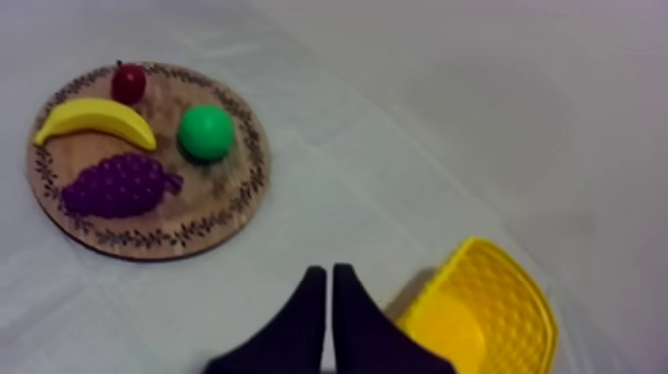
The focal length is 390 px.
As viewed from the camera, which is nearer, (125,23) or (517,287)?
(517,287)

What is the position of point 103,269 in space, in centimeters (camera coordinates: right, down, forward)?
(-22.9, 7.7, 31.0)

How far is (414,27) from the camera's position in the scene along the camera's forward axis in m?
0.559

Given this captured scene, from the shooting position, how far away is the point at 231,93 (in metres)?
0.496

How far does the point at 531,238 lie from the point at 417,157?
0.759 ft

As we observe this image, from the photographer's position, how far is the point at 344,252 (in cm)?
44.8

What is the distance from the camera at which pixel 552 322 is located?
0.395 metres

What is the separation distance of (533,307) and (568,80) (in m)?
0.311

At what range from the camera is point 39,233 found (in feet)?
0.961

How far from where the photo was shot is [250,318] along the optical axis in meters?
0.350

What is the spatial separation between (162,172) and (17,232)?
173mm

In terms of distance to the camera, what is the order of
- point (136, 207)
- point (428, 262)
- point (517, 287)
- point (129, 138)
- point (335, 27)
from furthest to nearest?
1. point (335, 27)
2. point (428, 262)
3. point (517, 287)
4. point (129, 138)
5. point (136, 207)

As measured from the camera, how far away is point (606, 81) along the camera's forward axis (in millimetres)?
423

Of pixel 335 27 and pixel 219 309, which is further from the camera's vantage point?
pixel 335 27

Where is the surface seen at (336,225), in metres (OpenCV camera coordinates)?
(-0.010, 0.044, 0.467)

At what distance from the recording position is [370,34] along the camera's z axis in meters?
0.605

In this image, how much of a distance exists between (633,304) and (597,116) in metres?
0.334

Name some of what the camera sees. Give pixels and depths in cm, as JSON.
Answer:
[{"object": "grapes", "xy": [114, 185], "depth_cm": 32.2}, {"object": "basket", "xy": [488, 319], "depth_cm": 44.8}]
